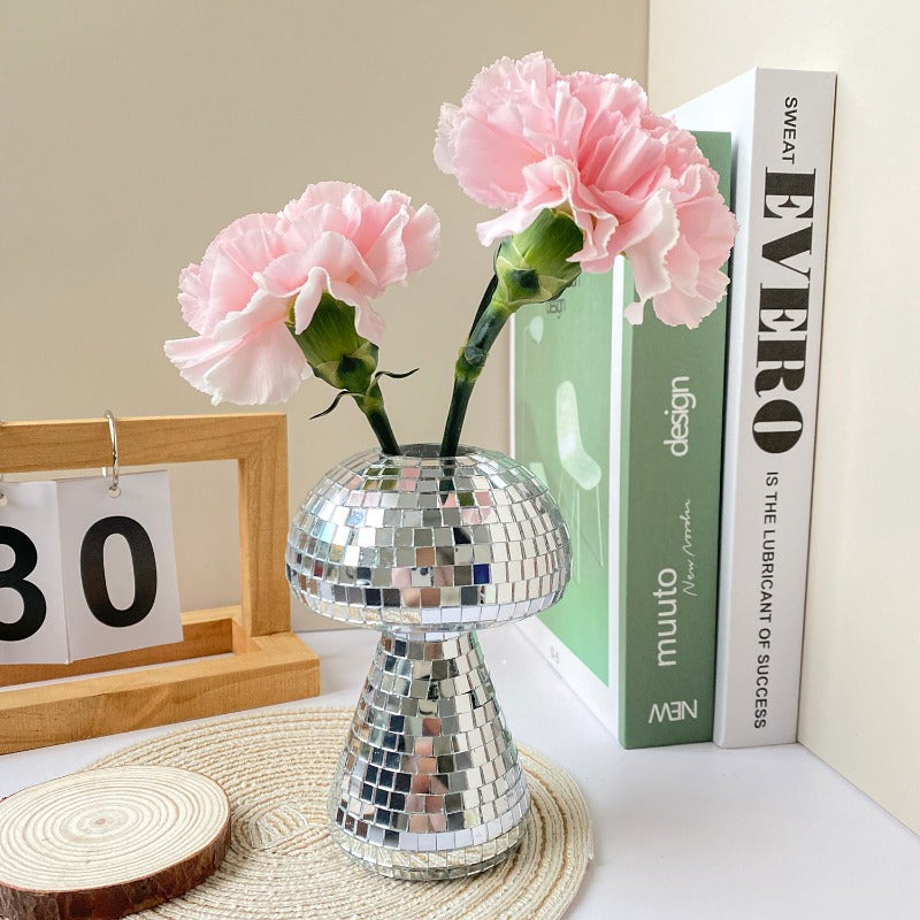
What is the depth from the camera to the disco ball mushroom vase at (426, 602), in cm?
47.1
